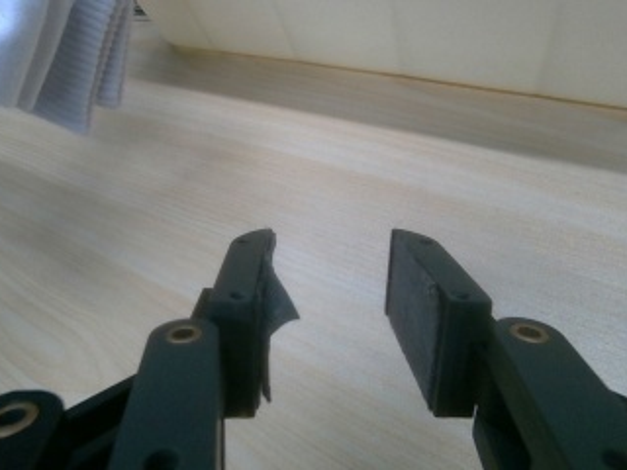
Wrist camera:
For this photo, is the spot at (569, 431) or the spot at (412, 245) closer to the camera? It's the spot at (569, 431).
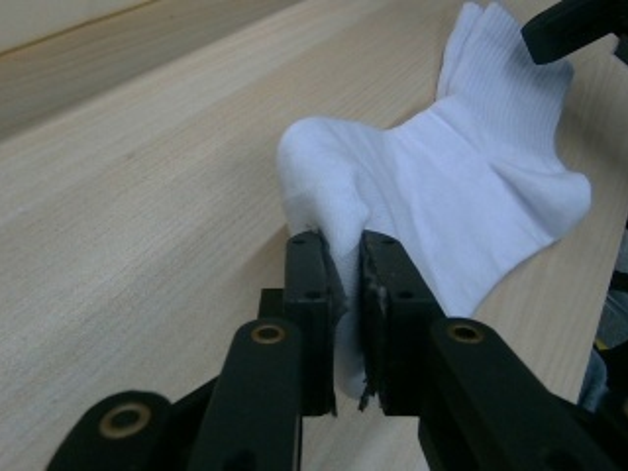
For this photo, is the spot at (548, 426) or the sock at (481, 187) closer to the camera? It's the spot at (548, 426).
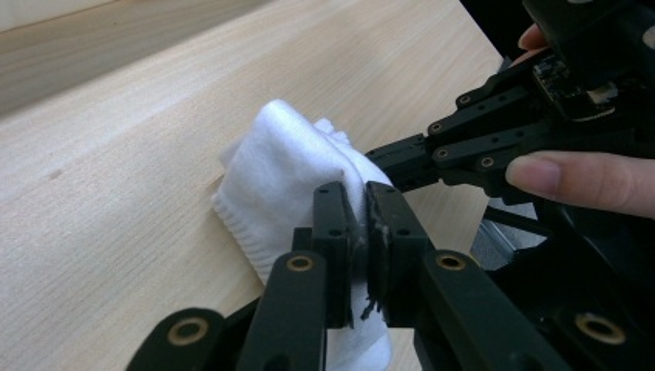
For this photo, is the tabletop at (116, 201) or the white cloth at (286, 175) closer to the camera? It's the white cloth.
